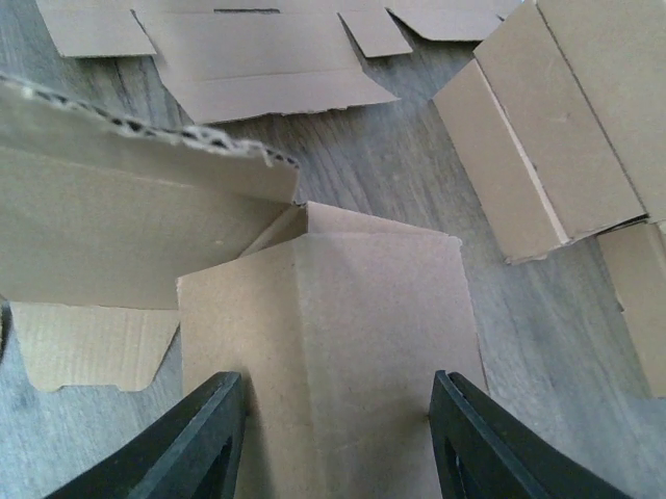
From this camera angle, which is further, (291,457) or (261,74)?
(261,74)

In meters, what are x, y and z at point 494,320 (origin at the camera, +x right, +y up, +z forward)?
(0.146, -0.064, 0.361)

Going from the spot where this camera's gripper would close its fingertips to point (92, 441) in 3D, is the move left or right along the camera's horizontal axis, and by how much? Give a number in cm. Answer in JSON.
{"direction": "left", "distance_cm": 13.0}

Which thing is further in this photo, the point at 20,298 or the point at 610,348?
the point at 610,348

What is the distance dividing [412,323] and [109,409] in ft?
0.656

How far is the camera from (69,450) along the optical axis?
21.1cm

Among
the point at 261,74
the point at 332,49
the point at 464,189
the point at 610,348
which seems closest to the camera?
the point at 261,74

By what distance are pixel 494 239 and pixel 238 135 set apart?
254 millimetres

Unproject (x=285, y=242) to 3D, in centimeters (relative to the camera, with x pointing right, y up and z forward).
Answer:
(-1.1, 0.2, 9.5)

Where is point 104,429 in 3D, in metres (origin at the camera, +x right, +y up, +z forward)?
(-0.124, -0.099, 0.220)

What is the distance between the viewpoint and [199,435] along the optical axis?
71mm

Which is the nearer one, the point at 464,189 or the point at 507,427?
the point at 507,427

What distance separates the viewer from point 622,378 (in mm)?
412

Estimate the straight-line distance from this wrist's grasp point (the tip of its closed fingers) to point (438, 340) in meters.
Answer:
0.031

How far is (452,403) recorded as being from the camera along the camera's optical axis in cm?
8.2

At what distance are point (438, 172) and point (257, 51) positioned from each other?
192 mm

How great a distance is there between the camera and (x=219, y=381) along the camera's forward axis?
0.285ft

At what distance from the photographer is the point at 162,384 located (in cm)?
23.7

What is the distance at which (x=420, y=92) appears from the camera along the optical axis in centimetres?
40.4

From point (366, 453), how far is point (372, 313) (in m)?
0.031

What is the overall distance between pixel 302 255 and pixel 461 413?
46 mm

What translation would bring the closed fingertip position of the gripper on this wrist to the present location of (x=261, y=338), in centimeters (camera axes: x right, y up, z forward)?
(-1.8, 1.3, 0.2)

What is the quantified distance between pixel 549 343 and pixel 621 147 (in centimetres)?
19.0

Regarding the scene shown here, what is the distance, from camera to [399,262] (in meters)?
0.107

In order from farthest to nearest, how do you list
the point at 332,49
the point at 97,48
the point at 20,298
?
the point at 332,49 > the point at 97,48 > the point at 20,298

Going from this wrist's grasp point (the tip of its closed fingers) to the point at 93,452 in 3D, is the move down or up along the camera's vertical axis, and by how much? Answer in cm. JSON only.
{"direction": "down", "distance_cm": 7.4}

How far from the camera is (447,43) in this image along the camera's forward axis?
447 mm
